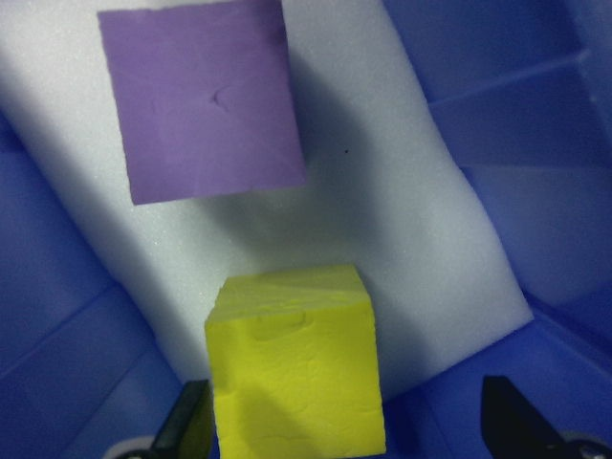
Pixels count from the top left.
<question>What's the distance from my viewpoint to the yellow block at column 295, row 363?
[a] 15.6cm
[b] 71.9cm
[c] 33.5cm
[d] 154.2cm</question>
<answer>a</answer>
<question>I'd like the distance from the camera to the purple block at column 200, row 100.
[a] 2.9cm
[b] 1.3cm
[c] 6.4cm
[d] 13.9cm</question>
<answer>d</answer>
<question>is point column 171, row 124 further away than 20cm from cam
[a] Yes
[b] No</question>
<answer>b</answer>
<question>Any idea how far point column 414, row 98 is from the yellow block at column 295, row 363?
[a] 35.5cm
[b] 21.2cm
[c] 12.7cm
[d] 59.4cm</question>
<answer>c</answer>
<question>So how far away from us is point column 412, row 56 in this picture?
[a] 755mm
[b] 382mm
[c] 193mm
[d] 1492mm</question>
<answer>c</answer>
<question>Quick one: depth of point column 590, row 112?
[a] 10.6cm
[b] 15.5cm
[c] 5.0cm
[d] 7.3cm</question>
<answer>a</answer>
